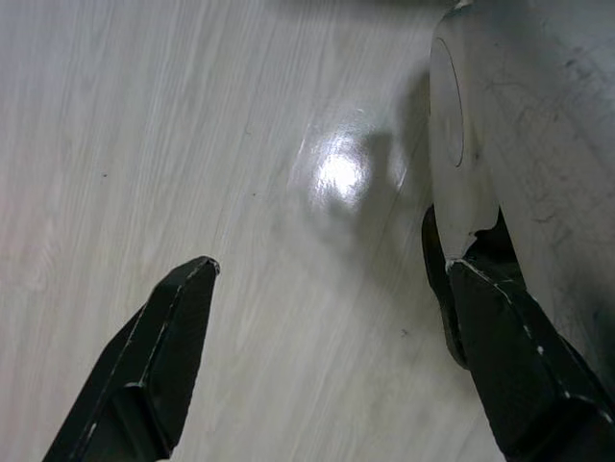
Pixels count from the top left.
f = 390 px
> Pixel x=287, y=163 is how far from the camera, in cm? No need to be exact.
Looks like 46 centimetres.
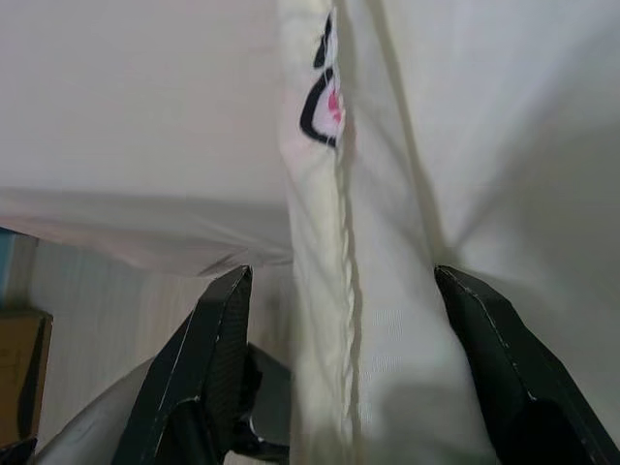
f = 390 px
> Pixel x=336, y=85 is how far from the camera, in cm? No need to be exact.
Looks like 10 centimetres.
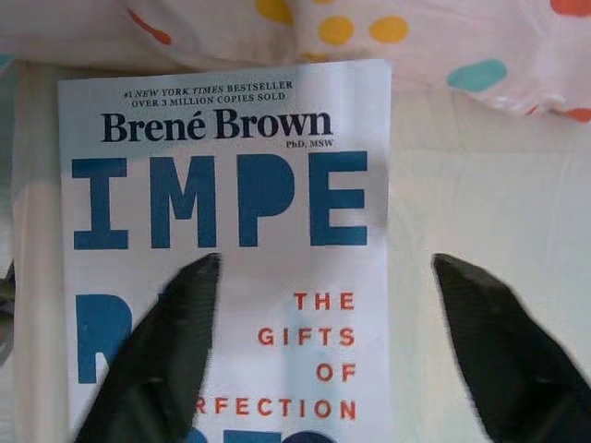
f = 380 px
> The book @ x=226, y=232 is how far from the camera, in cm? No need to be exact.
Looks like 16 centimetres.
